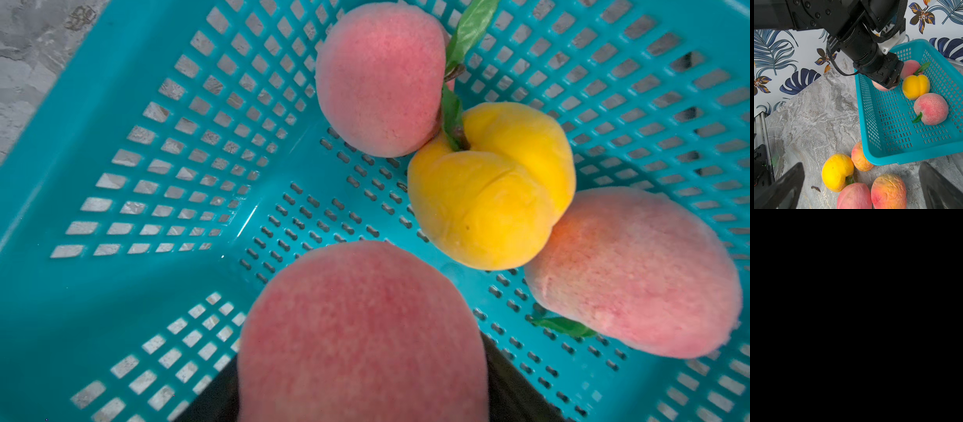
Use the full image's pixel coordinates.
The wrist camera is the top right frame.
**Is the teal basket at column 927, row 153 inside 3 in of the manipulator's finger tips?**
No

